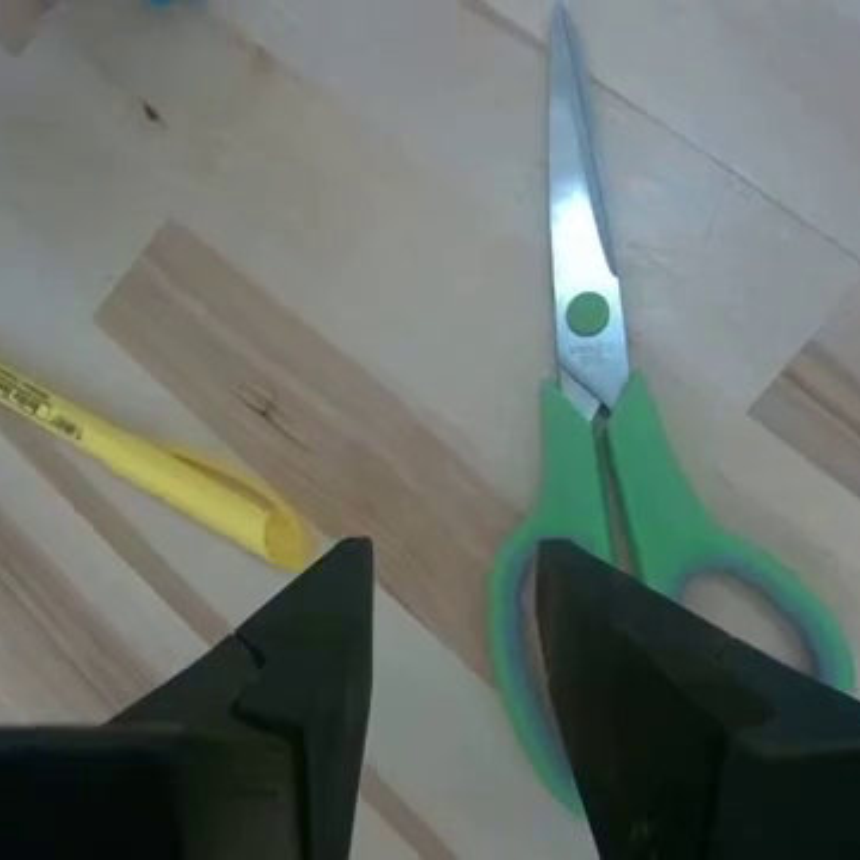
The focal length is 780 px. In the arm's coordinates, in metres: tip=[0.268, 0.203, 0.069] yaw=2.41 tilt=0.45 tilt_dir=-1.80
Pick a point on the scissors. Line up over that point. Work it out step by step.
Scissors: at (607, 455)
Spot straight below the gripper: (502, 519)
Gap right in the picture: about 0.026 m
Gap up in the picture: about 0.016 m
Picture right, in the arm's axes = (cos(yaw), sin(yaw)) = (cos(2.41), sin(2.41)) = (-0.744, 0.668)
Picture up, in the arm's axes = (-sin(yaw), cos(yaw)) = (-0.668, -0.744)
Move = gap right * picture right + gap up * picture up = 0.026 * (-0.744, 0.668) + 0.016 * (-0.668, -0.744) = (-0.030, 0.005) m
New position = tip + move = (0.268, 0.203) + (-0.030, 0.005) = (0.238, 0.208) m
Length of the move = sqrt((-0.030)^2 + 0.005^2) = 0.030 m
Lined up to begin with (within 0.02 m)? 0.030 >= 0.02, so no
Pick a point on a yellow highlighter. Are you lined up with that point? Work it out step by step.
Yellow highlighter: at (106, 443)
Spot straight below the gripper: (502, 519)
Gap right in the picture: about -0.106 m
Gap up in the picture: about 0.019 m
Picture right, in the arm's axes = (cos(yaw), sin(yaw)) = (cos(2.41), sin(2.41)) = (-0.744, 0.668)
Picture up, in the arm's axes = (-sin(yaw), cos(yaw)) = (-0.668, -0.744)
Move = gap right * picture right + gap up * picture up = -0.106 * (-0.744, 0.668) + 0.019 * (-0.668, -0.744) = (0.066, -0.085) m
New position = tip + move = (0.268, 0.203) + (0.066, -0.085) = (0.334, 0.118) m
Length of the move = sqrt(0.066^2 + (-0.085)^2) = 0.108 m
Lined up (within 0.02 m)? 0.108 >= 0.02, so no
